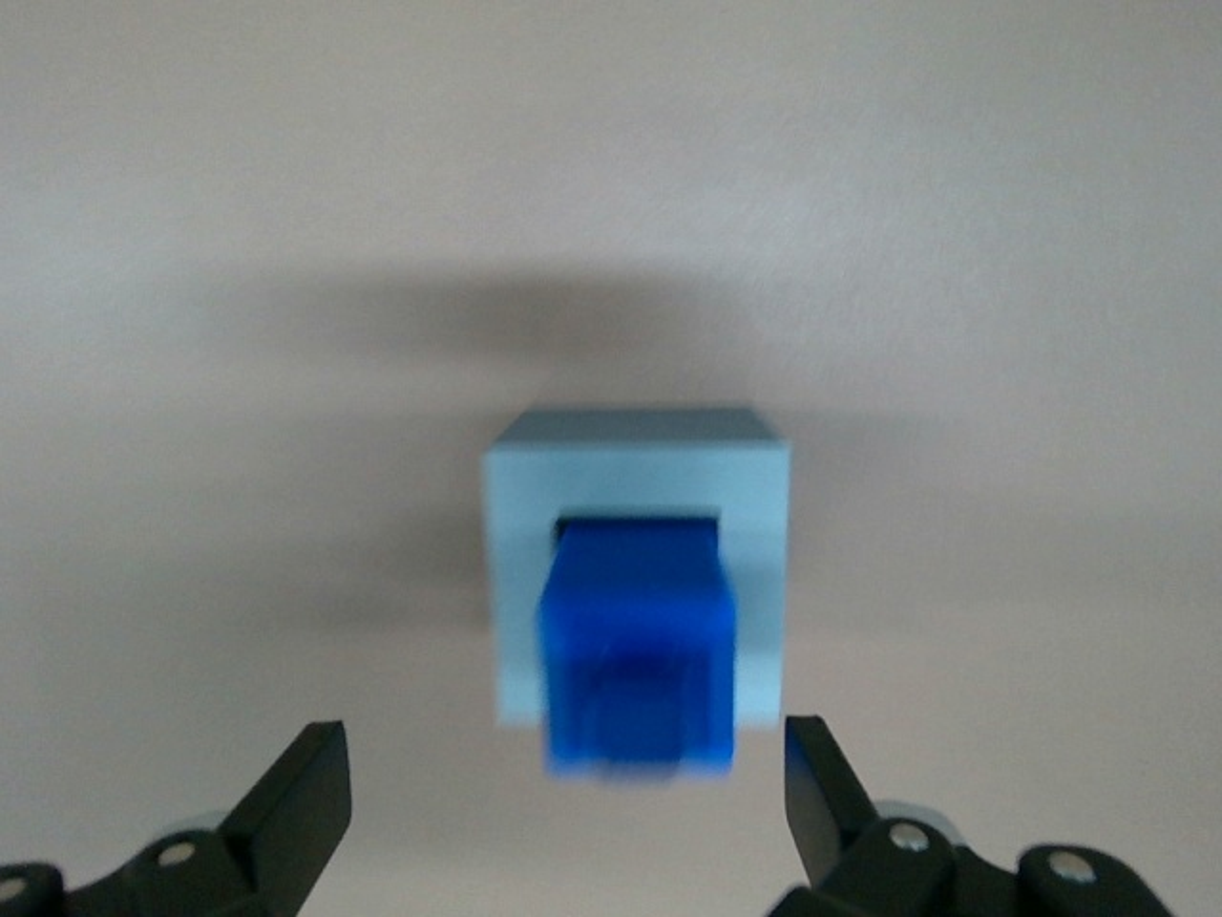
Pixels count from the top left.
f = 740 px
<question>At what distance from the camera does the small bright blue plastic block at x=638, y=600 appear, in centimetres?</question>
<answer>17</answer>
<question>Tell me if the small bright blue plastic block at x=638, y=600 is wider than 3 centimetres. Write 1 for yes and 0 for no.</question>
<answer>1</answer>
